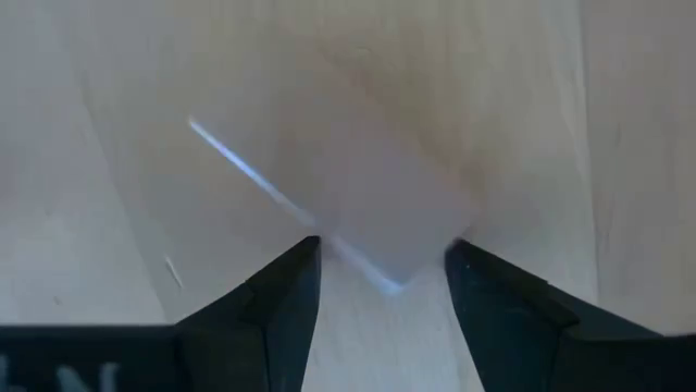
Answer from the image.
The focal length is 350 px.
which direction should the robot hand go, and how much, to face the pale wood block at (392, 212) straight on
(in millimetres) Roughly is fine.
Right 3 millimetres, up 13 millimetres.
